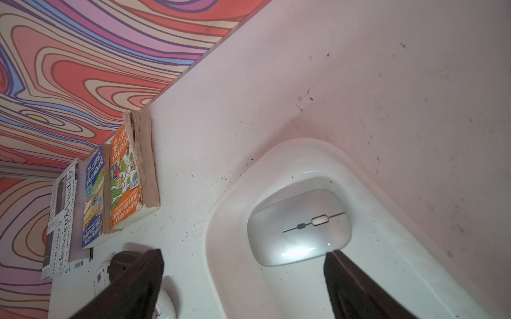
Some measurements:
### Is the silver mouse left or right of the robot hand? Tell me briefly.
The silver mouse? right.

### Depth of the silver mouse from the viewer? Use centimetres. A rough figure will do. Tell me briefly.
About 18 centimeters.

